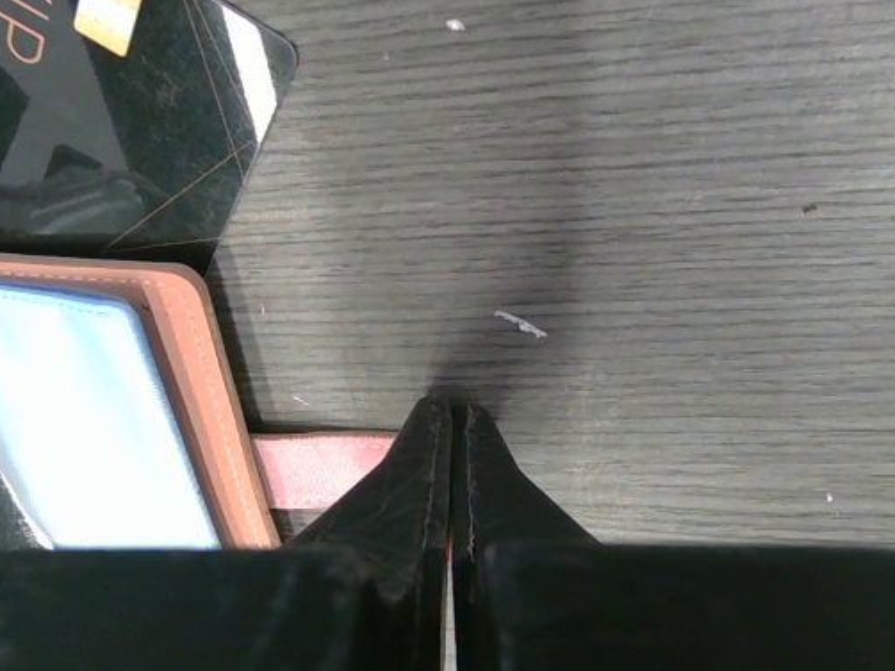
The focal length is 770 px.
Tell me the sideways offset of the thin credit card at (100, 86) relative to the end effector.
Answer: Left: 5.5 centimetres
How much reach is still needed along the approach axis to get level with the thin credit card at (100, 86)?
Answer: 2.5 centimetres
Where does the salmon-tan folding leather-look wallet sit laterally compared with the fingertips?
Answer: Left: 5.1 centimetres
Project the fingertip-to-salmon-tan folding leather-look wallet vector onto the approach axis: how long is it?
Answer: 1.1 centimetres
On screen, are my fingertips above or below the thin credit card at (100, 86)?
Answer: Below
